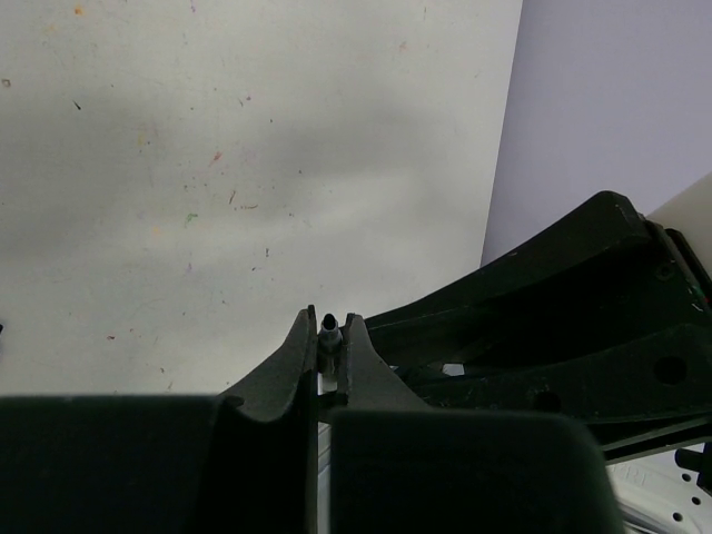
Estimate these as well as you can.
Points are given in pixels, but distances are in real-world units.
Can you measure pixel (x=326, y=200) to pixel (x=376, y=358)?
Around 26.2 cm.
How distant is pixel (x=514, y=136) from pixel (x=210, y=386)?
Estimated: 60.8 cm.
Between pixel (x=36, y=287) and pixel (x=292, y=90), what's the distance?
Roughly 19.1 cm in a straight line.
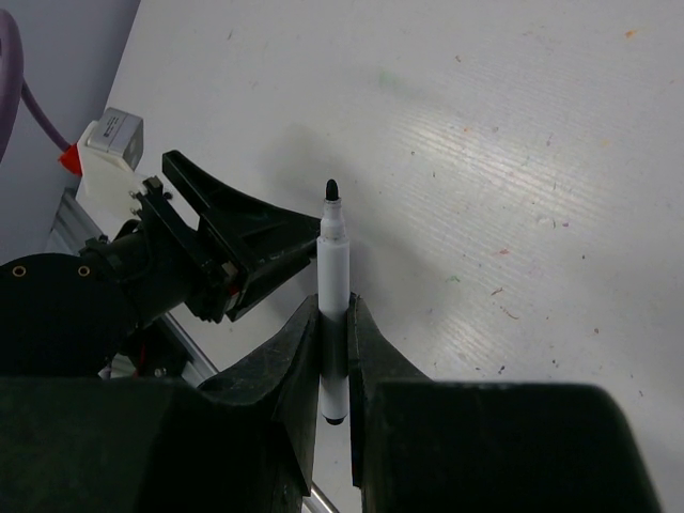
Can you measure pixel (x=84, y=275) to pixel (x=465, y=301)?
Around 23.0 cm.
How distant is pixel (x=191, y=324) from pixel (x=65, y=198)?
Estimated: 36.9 cm.
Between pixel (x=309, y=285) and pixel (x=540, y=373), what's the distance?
Roughly 19.8 cm in a straight line.
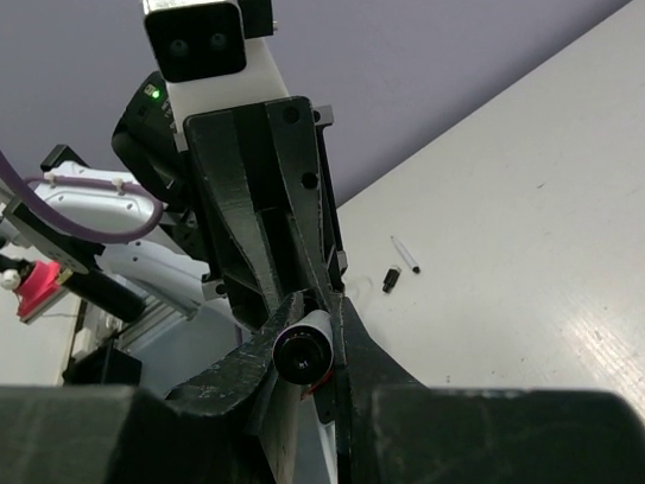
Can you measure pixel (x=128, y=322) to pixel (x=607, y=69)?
Around 99.6 cm.
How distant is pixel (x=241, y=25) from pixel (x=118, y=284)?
Estimated: 89.6 cm.
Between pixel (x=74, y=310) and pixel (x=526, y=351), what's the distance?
Roughly 301.8 cm in a straight line.
